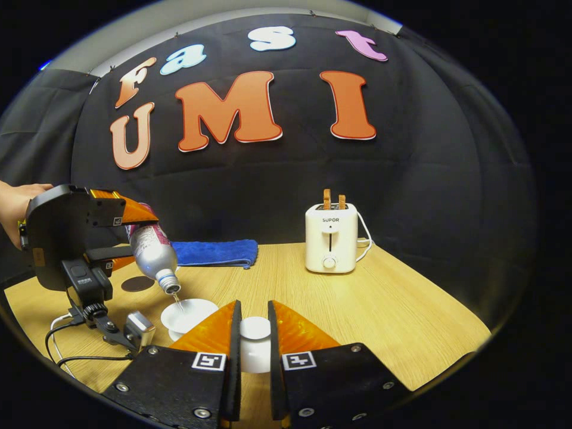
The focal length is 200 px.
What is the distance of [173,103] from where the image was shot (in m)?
0.496

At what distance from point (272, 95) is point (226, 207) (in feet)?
1.498

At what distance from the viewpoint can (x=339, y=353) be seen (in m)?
0.067

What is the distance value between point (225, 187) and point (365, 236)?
1.669 feet

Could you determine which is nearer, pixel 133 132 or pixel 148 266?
pixel 148 266

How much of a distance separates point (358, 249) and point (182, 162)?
65.8 cm

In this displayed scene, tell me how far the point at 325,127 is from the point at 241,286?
55.1 centimetres

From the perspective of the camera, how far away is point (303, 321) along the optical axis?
11.2 centimetres

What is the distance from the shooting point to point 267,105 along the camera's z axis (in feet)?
1.688

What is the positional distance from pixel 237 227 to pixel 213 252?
0.131 metres

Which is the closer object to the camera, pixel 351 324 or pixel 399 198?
pixel 351 324

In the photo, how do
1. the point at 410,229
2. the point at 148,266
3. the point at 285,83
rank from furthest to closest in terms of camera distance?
1. the point at 410,229
2. the point at 285,83
3. the point at 148,266

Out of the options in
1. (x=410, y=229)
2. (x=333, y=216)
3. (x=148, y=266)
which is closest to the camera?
(x=148, y=266)

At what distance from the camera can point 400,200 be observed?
563 millimetres

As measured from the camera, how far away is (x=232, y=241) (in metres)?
0.650

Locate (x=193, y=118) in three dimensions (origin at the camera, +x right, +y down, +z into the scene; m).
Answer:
(-0.296, -0.382, 0.519)

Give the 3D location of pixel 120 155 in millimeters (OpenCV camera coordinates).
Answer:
(-676, -297, 539)

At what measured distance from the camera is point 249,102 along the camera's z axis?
0.512 meters

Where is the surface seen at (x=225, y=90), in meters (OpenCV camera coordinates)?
(-0.180, -0.489, 0.499)

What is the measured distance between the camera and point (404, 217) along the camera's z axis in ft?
1.889

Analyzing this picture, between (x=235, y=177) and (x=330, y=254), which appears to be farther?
(x=235, y=177)

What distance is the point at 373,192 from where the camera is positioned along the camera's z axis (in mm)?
573

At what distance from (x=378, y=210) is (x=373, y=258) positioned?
0.643 feet
